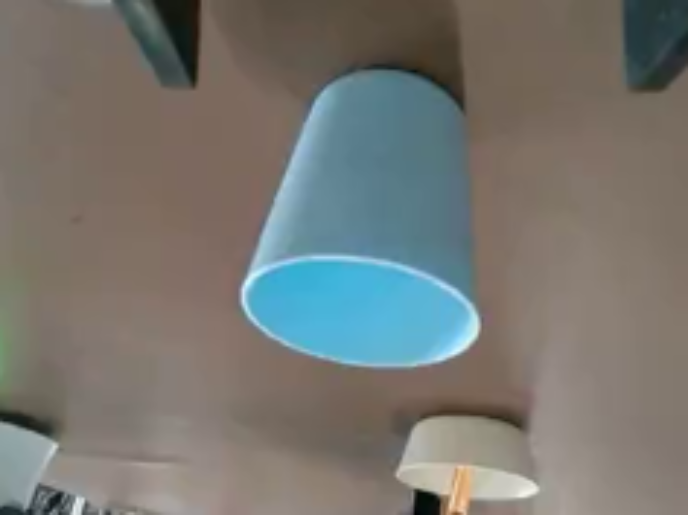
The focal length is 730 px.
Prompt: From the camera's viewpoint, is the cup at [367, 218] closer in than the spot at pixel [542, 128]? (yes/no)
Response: yes

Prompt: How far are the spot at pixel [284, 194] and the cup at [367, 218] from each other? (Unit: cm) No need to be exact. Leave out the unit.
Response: 4

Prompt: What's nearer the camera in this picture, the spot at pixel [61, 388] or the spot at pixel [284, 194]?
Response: spot at pixel [284, 194]

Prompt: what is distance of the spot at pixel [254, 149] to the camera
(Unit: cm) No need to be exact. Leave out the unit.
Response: 31

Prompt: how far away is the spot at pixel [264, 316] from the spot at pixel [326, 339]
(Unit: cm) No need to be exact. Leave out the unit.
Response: 3

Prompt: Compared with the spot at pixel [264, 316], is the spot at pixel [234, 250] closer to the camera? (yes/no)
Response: no

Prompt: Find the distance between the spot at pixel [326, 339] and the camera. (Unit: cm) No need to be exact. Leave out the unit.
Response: 26

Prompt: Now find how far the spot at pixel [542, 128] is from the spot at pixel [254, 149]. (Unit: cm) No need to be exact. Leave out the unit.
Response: 12

